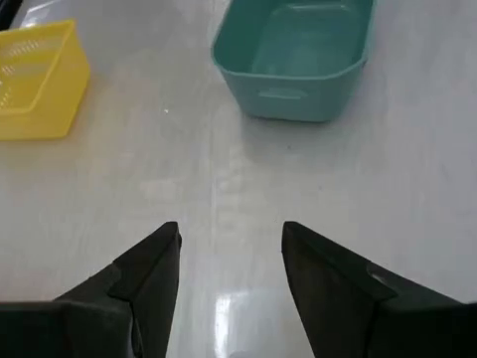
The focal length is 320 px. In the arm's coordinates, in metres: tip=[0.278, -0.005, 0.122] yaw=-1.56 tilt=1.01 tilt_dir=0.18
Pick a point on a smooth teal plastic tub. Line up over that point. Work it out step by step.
Smooth teal plastic tub: pixel (289, 49)
Where the gripper would land: (263, 317)
Offset right in the image ≈ 0.050 m
Offset up in the image ≈ 0.215 m
Image right, in the arm's axes = (cos(yaw), sin(yaw)) = (cos(-1.56), sin(-1.56)) = (0.011, -1.000)
Image up, in the arm's axes = (-sin(yaw), cos(yaw)) = (1.000, 0.011)
Move = offset right · image right + offset up · image up = 0.050 · (0.011, -1.000) + 0.215 · (1.000, 0.011) = (0.216, -0.048) m
Target = tip + move = (0.278, -0.005) + (0.216, -0.048) = (0.494, -0.053) m
Length of the move = √(0.216² + (-0.048)²) = 0.221 m
Lined up to begin with (within 0.02 m)? 0.221 ≥ 0.02, so no
